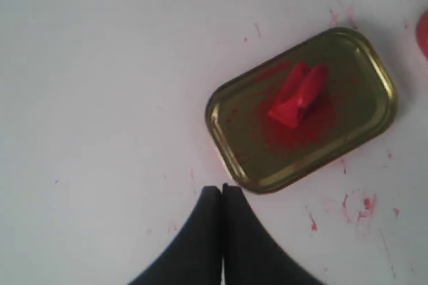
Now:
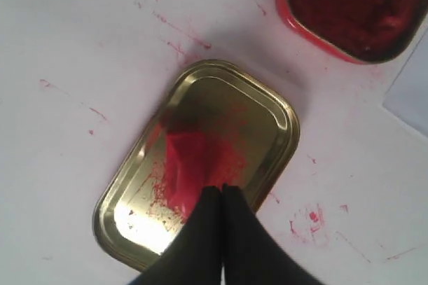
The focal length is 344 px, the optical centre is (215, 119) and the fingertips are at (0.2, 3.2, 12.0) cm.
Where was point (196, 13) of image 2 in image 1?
[359, 3]
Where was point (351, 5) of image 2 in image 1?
out of view
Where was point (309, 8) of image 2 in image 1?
out of view
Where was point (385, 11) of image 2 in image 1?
out of view
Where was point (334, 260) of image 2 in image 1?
[365, 255]
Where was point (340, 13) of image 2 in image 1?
out of view
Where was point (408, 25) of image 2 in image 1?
out of view
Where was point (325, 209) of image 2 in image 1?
[379, 202]
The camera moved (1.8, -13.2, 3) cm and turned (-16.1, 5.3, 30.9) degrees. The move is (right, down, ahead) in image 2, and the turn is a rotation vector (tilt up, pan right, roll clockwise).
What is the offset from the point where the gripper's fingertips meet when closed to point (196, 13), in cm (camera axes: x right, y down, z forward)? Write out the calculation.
Match in image 1: (359, 3)
Lens distortion: small
Without the rotation = (359, 3) rotated by (16.1, -5.3, -30.9) degrees = (227, -172)
Disparity in y = -172 − 13 = -185 px
Pixels from centre = -172 − 119 = -291 px
Depth = (focal length × move down − pixels from centre × move ahead) ÷ disparity = (344 × (-13.2) − (-291) × 3) ÷ (-185) = (-4540.8 − (-873)) ÷ (-185) = -3667.8 ÷ (-185) = 19.8 cm
Right of the camera = (x − centre x) × depth ÷ focal length = (196 − 215) × 19.8 ÷ 344 = -1.1 cm
Down from the camera = (y − centre y) × depth ÷ focal length = (13 − 119) × 19.8 ÷ 344 = -6.1 cm
Offset = (right, down, depth) − fingertips = (-1.1, -6.1, 19.8) − (0.2, 3.2, 12.0) = (-1.3, -9.3, 7.8) cm
Between the fingers? no
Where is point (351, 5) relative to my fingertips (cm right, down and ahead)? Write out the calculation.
Match in image 1: out of view, so can't triangulate
Depth ≈ 20.2 cm
Right of the camera = (x − centre x) × depth ÷ focal length = (351 − 215) × 20.2 ÷ 344 = 8.0 cm
Down from the camera = (y − centre y) × depth ÷ focal length = (5 − 119) × 20.2 ÷ 344 = -6.7 cm
Offset = (right, down, depth) − fingertips = (8.0, -6.7, 20.2) − (0.2, 3.2, 12.0) = (7.8, -9.9, 8.2) cm
Between the fingers? no
